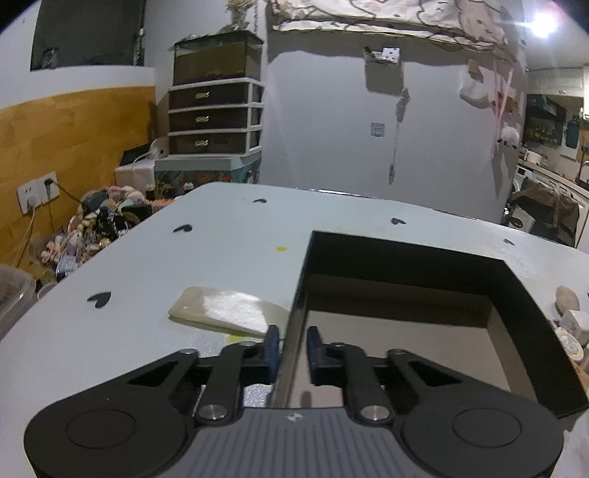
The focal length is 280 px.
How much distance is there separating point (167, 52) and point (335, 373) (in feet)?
4.692

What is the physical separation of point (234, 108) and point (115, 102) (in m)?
0.532

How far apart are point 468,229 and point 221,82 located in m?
0.867

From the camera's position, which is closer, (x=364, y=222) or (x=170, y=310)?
(x=170, y=310)

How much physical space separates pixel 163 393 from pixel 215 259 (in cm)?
26.3

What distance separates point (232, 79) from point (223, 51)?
0.453ft

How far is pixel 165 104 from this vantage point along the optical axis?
39.91 inches

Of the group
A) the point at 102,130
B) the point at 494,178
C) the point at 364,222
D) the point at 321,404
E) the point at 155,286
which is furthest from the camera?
the point at 494,178

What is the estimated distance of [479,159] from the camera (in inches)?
34.90

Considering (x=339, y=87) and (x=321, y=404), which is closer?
(x=321, y=404)

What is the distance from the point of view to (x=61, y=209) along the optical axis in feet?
2.199

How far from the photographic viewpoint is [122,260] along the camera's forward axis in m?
0.301

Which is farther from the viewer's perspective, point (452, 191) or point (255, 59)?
point (452, 191)

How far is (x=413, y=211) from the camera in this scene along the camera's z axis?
0.504 m

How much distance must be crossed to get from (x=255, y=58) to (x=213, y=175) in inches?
19.78

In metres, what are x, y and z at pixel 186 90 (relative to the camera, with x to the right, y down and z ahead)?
(-0.386, -0.645, 0.780)

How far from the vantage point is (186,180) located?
2.900 feet

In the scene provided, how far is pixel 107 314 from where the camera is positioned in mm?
218

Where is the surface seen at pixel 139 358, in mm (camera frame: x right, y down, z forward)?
(-120, 70, 183)

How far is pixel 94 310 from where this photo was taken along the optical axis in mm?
219

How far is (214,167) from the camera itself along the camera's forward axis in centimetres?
85.1

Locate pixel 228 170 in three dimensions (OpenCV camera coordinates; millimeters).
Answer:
(-217, -328, 851)

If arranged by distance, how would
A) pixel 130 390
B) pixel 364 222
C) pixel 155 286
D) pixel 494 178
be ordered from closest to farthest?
pixel 130 390, pixel 155 286, pixel 364 222, pixel 494 178
